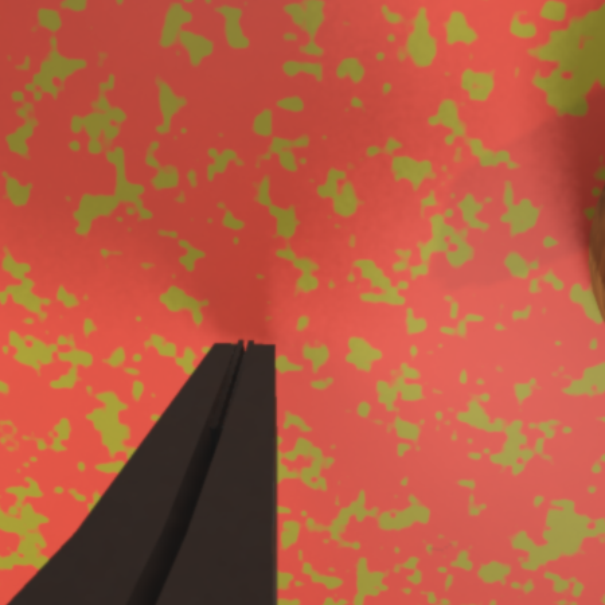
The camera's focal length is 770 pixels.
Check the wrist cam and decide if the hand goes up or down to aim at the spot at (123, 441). down
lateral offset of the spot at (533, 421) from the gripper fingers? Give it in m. right by 0.05 m
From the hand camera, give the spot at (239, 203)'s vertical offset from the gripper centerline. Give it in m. up by 0.02 m
